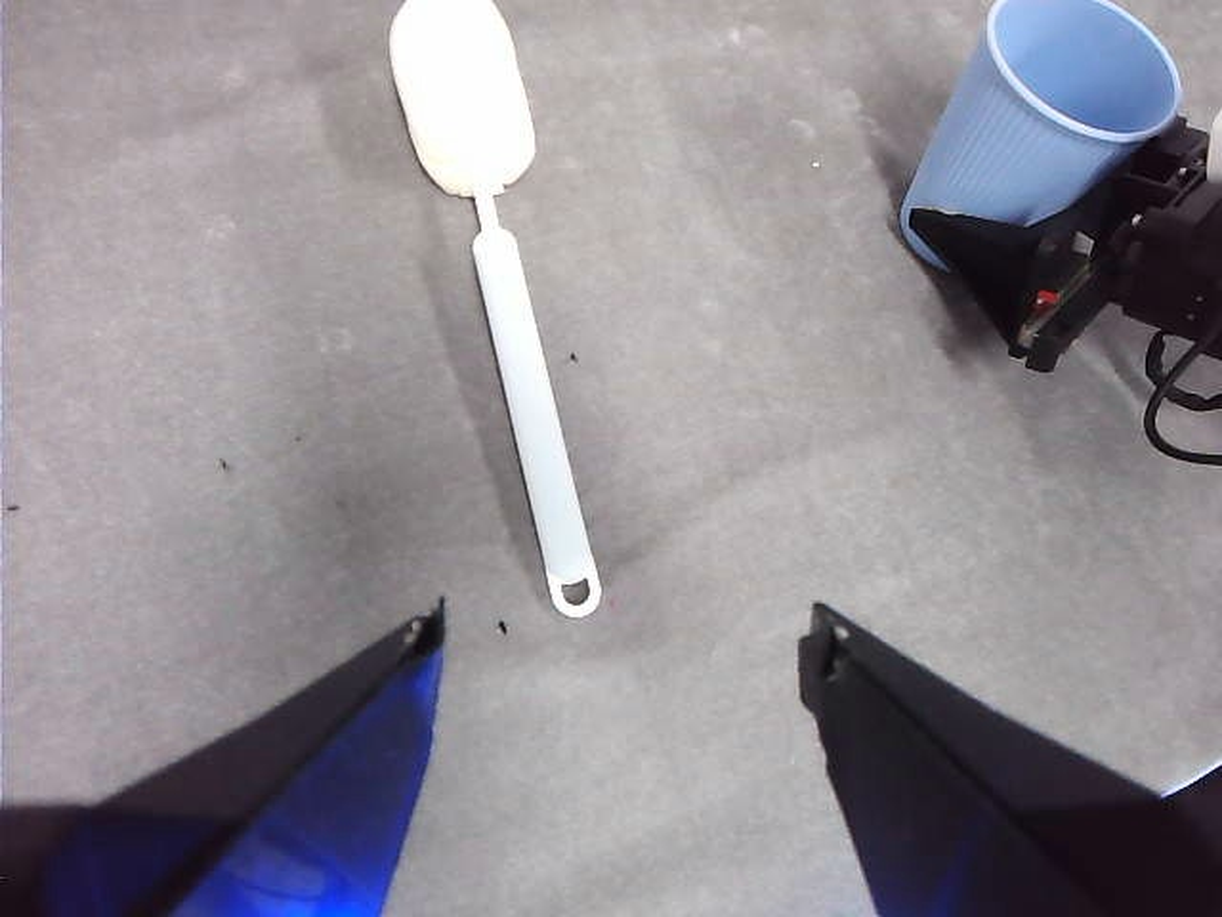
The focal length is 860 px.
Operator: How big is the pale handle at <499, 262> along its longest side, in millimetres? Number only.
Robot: 168
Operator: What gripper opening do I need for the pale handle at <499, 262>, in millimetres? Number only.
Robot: 18
